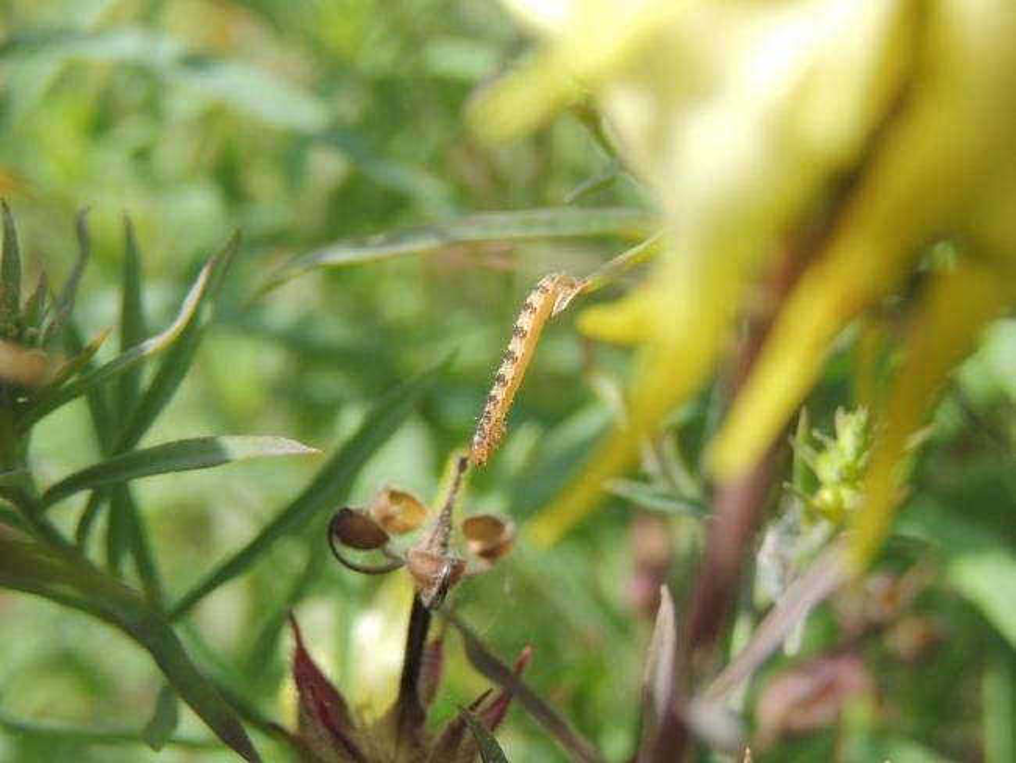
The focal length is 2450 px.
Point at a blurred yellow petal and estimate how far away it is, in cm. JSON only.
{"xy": [657, 379], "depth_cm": 13.7}
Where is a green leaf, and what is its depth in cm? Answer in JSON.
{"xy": [474, 235], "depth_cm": 20.9}
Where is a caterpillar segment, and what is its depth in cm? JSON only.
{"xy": [519, 358], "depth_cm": 17.9}
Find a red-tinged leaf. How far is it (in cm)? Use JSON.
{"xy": [504, 694], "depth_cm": 19.4}
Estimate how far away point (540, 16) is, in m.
0.15
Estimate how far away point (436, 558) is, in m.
0.19
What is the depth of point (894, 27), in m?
0.14
